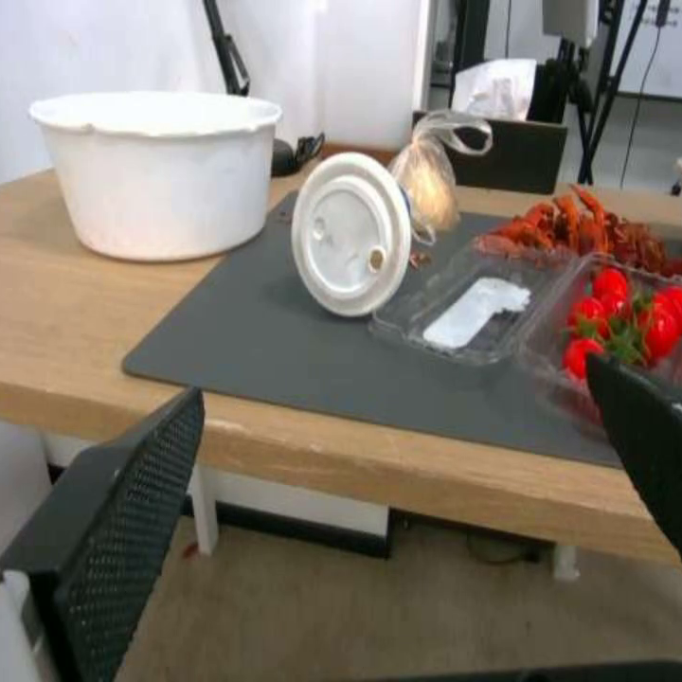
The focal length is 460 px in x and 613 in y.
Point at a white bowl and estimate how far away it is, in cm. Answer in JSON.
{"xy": [162, 171], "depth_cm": 38.1}
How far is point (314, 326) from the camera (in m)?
0.35
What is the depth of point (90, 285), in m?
0.39
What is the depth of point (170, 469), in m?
0.10
